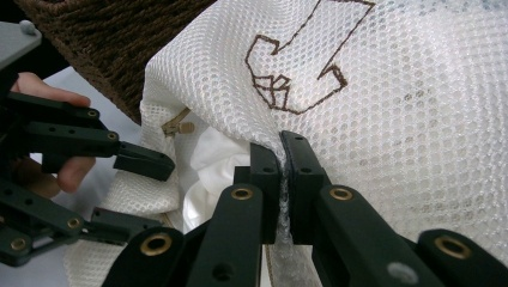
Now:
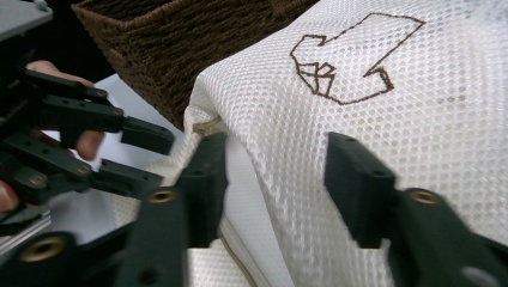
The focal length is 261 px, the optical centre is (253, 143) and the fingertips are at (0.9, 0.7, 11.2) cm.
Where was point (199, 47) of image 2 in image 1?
[150, 32]
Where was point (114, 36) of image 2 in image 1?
[50, 22]
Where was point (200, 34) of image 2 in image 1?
[149, 17]
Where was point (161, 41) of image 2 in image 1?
[102, 26]
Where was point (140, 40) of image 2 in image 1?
[76, 25]
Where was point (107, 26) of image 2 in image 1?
[39, 11]
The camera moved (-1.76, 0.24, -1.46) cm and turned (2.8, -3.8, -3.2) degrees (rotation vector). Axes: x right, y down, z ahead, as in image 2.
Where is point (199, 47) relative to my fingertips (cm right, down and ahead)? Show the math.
In image 1: (150, 32)
Lens distortion: small
With the camera's turn undone = (150, 32) rotated by (-2.8, 3.8, 3.2) degrees = (177, 44)
Parallax in x = 177 − 199 = -22 px
Pixels from centre = 177 − 253 = -76 px
Depth = (focal length × move right − pixels from centre × move ahead) ÷ parallax = (261 × (-1.76) − (-76) × (-1.46)) ÷ (-22) = (-459.36 − 110.96) ÷ (-22) = -570.32 ÷ (-22) = 25.9 cm
Right of the camera = (x − centre x) × depth ÷ focal length = (199 − 253) × 25.9 ÷ 261 = -5.4 cm
Down from the camera = (y − centre y) × depth ÷ focal length = (47 − 143) × 25.9 ÷ 261 = -9.5 cm
From the fingertips = (right, down, depth) − fingertips = (-5.4, -9.5, 25.9) − (0.9, 0.7, 11.2) = (-6.3, -10.2, 14.7) cm
Between the fingers? no
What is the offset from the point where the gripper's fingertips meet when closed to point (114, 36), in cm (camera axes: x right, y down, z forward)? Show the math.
In image 1: (50, 22)
Lens distortion: small
With the camera's turn undone = (50, 22) rotated by (-2.8, 3.8, 3.2) degrees = (86, 32)
Parallax in x = 86 − 114 = -28 px
Pixels from centre = 86 − 253 = -167 px
Depth = (focal length × move right − pixels from centre × move ahead) ÷ parallax = (261 × (-1.76) − (-167) × (-1.46)) ÷ (-28) = (-459.36 − 243.82) ÷ (-28) = -703.18 ÷ (-28) = 25.1 cm
Right of the camera ≈ -13.5 cm
Down from the camera ≈ -10.4 cm
From the fingertips = (right, down, depth) − fingertips = (-13.5, -10.4, 25.1) − (0.9, 0.7, 11.2) = (-14.4, -11.1, 13.9) cm
Between the fingers? no
